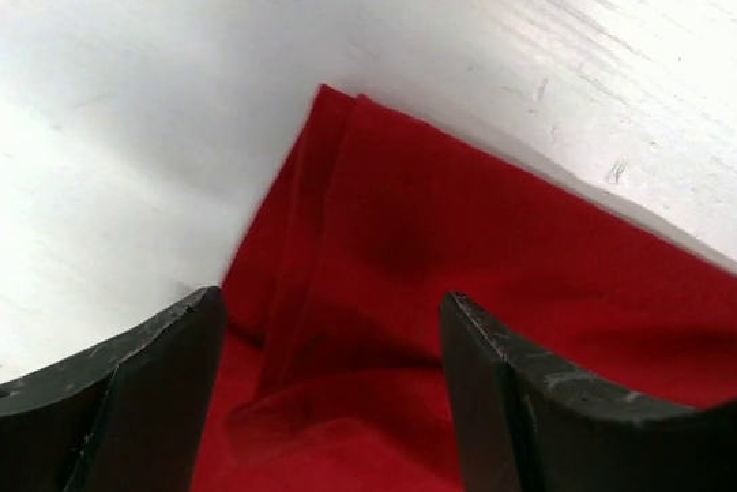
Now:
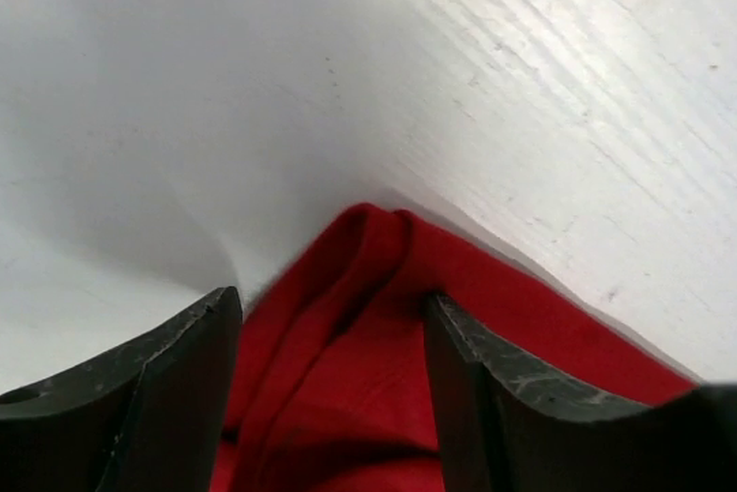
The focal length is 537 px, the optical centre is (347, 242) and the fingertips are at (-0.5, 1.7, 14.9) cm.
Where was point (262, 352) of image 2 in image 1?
[271, 249]
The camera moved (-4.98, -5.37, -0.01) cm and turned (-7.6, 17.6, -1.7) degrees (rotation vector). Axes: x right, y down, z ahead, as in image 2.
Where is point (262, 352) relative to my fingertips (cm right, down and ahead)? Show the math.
Same point in image 1: (271, 249)
Lens distortion: small
Without the rotation = (271, 249) rotated by (7.6, -17.6, 1.7) degrees = (88, 169)
Shift in y = 169 - 352 = -183 px
Pixels from centre = 169 - 242 = -73 px
Depth = (focal length * move down - pixels from centre * move ahead) / shift = (537 * (-5.37) - (-73) * (-0.01)) / (-183) = (-2883.69 - 0.73) / (-183) = -2884.42 / (-183) = 15.8 cm
Right of the camera = (x - centre x) * depth / focal length = (262 - 347) * 15.8 / 537 = -2.5 cm
Down from the camera = (y - centre y) * depth / focal length = (352 - 242) * 15.8 / 537 = 3.2 cm
From the fingertips = (right, down, depth) - fingertips = (-2.5, 3.2, 15.8) - (-0.5, 1.7, 14.9) = (-2.0, 1.5, 0.9) cm
Would the fingertips close on that exact spot? maybe
